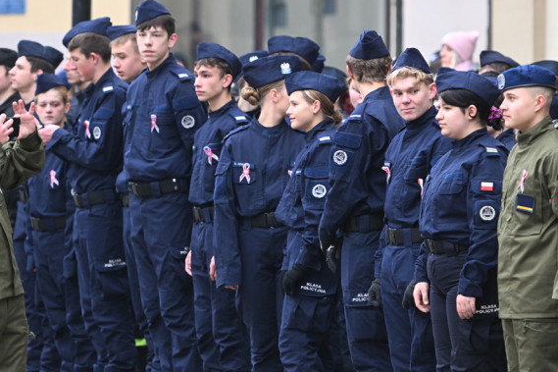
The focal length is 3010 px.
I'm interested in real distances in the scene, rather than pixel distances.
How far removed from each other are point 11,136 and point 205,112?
71.5 inches

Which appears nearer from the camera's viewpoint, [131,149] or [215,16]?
[131,149]

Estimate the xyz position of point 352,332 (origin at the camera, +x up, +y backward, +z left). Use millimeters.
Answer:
(-787, -16187, -396)

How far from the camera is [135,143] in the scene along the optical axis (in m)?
18.6

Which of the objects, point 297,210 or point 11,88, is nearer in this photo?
point 297,210

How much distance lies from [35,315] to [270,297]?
4270mm

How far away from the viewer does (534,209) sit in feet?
46.3

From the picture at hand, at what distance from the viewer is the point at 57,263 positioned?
800 inches

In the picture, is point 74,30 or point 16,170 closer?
point 16,170

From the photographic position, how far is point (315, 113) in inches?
666

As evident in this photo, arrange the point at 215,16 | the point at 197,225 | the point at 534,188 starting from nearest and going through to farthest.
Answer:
the point at 534,188 → the point at 197,225 → the point at 215,16

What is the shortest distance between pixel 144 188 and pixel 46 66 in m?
2.44

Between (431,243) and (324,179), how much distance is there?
59.4 inches

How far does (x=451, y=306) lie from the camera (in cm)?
1473

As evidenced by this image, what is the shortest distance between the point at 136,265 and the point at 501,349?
4312 mm

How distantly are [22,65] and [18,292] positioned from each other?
19.2 feet

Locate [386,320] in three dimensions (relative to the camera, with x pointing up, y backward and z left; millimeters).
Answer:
(-705, -15771, -566)

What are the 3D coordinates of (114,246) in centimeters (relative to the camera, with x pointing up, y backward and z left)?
(-39, -1944, 106)

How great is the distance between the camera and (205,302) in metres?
18.1

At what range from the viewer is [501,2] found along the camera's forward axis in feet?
94.1

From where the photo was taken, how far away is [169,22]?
19010mm

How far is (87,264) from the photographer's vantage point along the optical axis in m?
19.5

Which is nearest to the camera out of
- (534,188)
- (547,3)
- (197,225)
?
(534,188)
